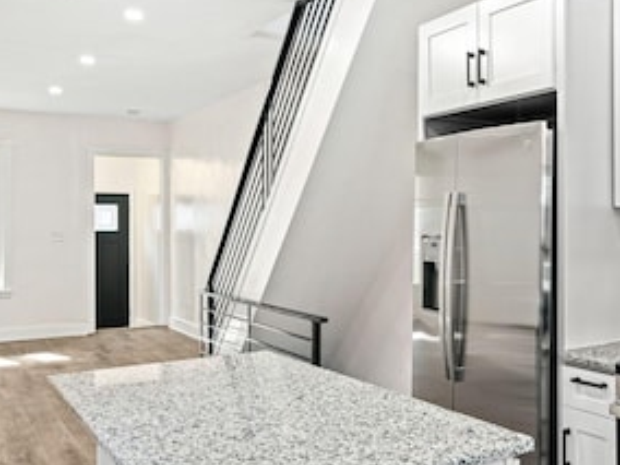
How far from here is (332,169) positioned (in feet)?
14.6

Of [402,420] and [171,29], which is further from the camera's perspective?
[171,29]

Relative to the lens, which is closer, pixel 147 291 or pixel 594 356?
pixel 594 356

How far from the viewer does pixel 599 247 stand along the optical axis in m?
2.75

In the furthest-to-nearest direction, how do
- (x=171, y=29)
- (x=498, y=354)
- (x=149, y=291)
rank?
1. (x=149, y=291)
2. (x=171, y=29)
3. (x=498, y=354)

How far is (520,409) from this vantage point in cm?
274

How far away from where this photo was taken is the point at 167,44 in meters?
6.07

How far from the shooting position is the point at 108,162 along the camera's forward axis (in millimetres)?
11181

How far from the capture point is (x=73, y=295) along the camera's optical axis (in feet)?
31.8

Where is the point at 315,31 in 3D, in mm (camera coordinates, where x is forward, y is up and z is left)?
(4528, 1212, -56)

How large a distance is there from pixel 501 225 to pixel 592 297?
0.46 meters

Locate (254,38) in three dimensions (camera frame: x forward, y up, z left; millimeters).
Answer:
(5724, 1457, 379)

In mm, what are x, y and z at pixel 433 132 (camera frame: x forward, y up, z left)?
(3597, 499, -618)

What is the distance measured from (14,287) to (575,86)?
811cm

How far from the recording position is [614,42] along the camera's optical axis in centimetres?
276

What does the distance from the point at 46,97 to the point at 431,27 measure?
19.9 ft

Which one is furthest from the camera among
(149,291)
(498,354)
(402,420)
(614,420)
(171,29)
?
(149,291)

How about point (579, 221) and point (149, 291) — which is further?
point (149, 291)

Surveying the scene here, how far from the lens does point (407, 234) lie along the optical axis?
5.10m

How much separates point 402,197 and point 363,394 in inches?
119

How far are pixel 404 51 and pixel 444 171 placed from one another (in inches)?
45.4

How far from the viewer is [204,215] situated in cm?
883

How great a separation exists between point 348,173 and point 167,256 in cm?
594
